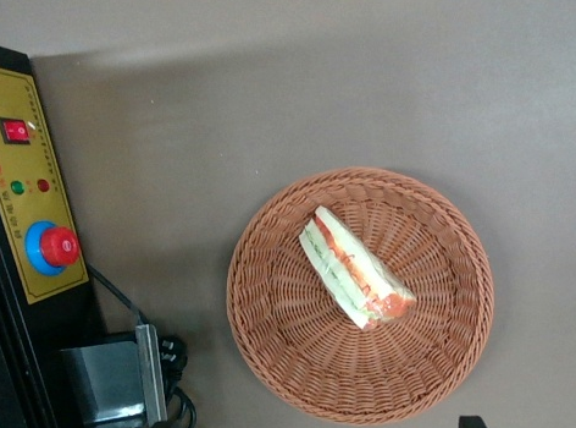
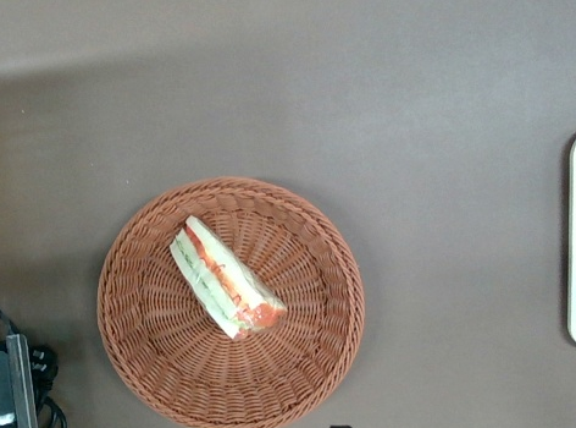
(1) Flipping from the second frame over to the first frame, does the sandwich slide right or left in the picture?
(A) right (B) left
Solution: (A) right
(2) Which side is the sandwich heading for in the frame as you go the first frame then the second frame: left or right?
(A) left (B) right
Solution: (A) left
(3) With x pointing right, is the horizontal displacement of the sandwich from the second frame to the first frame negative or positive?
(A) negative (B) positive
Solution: (B) positive
